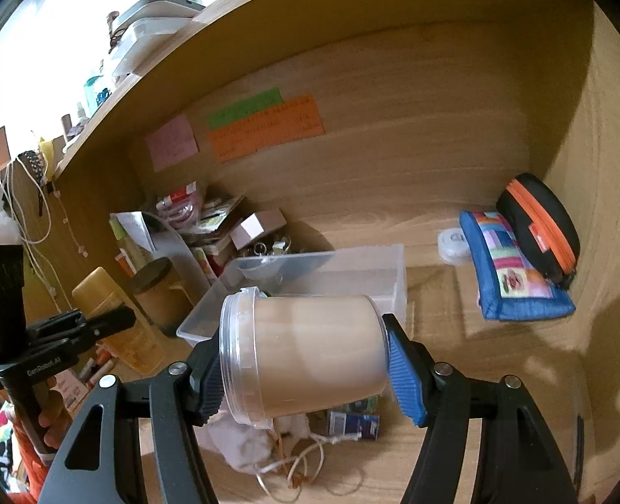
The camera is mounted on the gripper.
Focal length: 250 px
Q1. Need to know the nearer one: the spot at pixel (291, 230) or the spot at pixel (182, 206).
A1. The spot at pixel (182, 206) sits closer.

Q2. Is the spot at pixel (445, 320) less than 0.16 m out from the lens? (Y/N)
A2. N

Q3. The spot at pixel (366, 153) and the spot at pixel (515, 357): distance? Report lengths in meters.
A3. approx 0.330 m

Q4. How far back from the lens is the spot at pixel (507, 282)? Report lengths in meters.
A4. The depth is 0.206 m.

